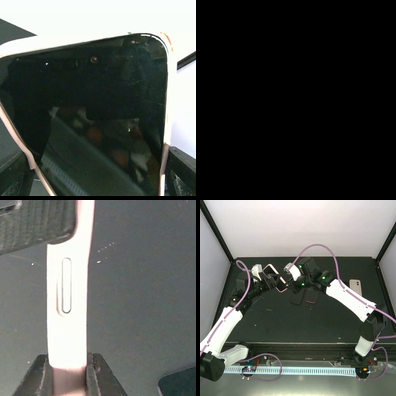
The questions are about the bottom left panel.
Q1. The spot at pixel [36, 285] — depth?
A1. Roughly 42.4 centimeters.

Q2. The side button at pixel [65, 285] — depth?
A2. Roughly 7.8 centimeters.

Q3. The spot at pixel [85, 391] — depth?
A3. Roughly 8.6 centimeters.

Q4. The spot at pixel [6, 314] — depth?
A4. Roughly 41.1 centimeters.

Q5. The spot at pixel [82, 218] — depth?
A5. Roughly 7.4 centimeters.

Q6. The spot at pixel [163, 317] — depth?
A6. Roughly 37.5 centimeters.

